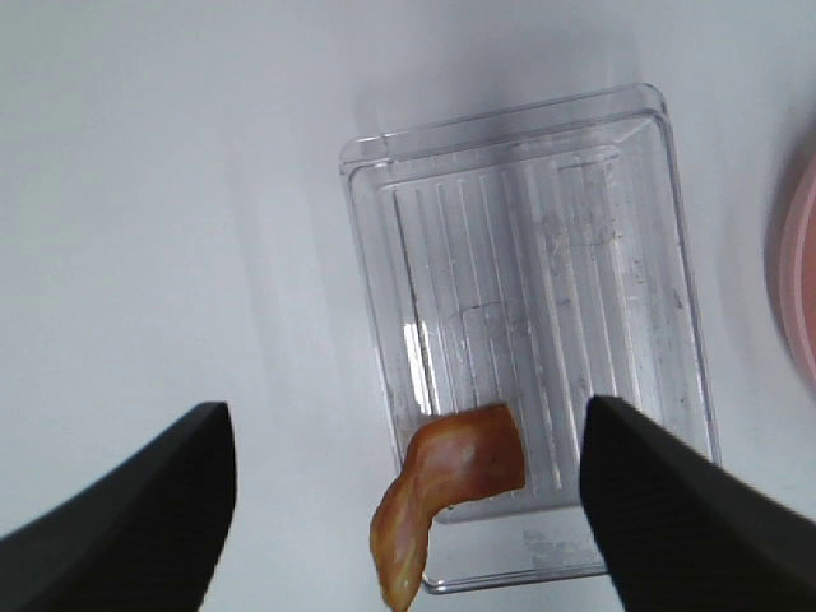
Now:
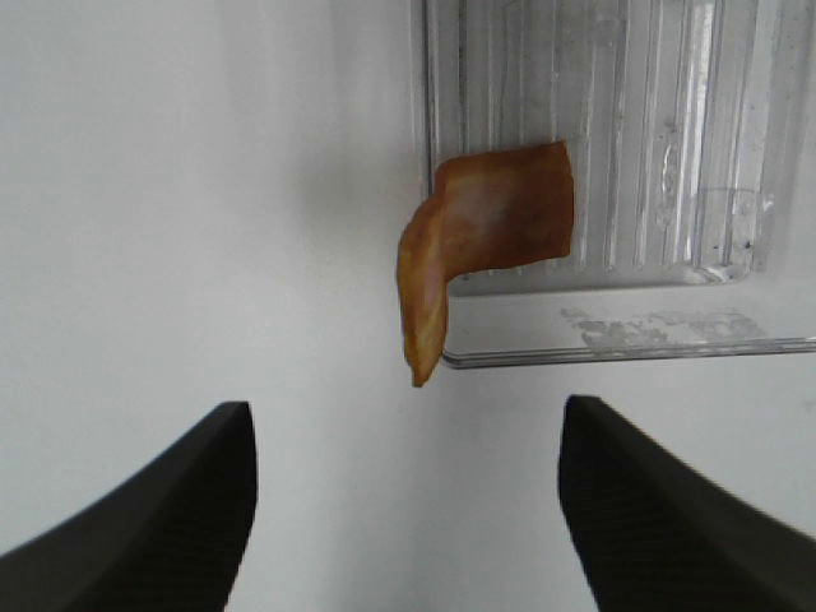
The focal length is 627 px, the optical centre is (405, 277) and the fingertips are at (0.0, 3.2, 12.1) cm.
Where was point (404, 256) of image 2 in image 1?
[373, 533]
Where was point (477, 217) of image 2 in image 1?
[451, 463]
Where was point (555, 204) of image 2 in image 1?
[506, 449]
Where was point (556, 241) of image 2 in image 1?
[513, 476]
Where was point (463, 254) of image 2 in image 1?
[443, 492]
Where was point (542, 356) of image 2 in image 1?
[500, 579]
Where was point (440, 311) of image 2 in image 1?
[415, 555]
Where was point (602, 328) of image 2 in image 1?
[550, 549]
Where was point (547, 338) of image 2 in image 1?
[508, 561]
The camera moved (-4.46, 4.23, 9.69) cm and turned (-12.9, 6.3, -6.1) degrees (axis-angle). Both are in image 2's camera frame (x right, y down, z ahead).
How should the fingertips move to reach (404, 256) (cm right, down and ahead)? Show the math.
Same point in image 1: (373, 533)
Lens distortion: small
Without the rotation = (373, 533) rotated by (12.9, -6.3, 6.1) degrees = (289, 374)
Disparity in y = 374 − 256 = 118 px
Pixels from centre = 374 − 277 = 97 px
Depth = (focal length × move down − pixels from centre × move ahead) ÷ disparity = (627 × 4.23 − 97 × 9.69) ÷ 118 = (2652.21 − 939.93) ÷ 118 = 1712.28 ÷ 118 = 14.5 cm
Right of the camera = (x − centre x) × depth ÷ focal length = (404 − 405) × 14.5 ÷ 627 = 0.0 cm
Down from the camera = (y − centre y) × depth ÷ focal length = (256 − 277) × 14.5 ÷ 627 = -0.5 cm
From the fingertips = (right, down, depth) − fingertips = (0.0, -0.5, 14.5) − (0.0, 3.2, 12.1) = (0.0, -3.7, 2.4) cm
Between the fingers? no
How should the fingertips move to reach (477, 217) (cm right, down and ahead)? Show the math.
Same point in image 1: (451, 463)
Lens distortion: small
Without the rotation = (451, 463) rotated by (12.9, -6.3, 6.1) degrees = (369, 317)
Disparity in x = 369 − 477 = -108 px
Pixels from centre = 369 − 405 = -36 px
Depth = (focal length × move right − pixels from centre × move ahead) ÷ disparity = (627 × (-4.46) − (-36) × 9.69) ÷ (-108) = (-2796.42 − (-348.84)) ÷ (-108) = -2447.58 ÷ (-108) = 22.7 cm
Right of the camera = (x − centre x) × depth ÷ focal length = (477 − 405) × 22.7 ÷ 627 = 2.6 cm
Down from the camera = (y − centre y) × depth ÷ focal length = (217 − 277) × 22.7 ÷ 627 = -2.2 cm
From the fingertips = (right, down, depth) − fingertips = (2.6, -2.2, 22.7) − (0.0, 3.2, 12.1) = (2.6, -5.4, 10.6) cm
Between the fingers? no
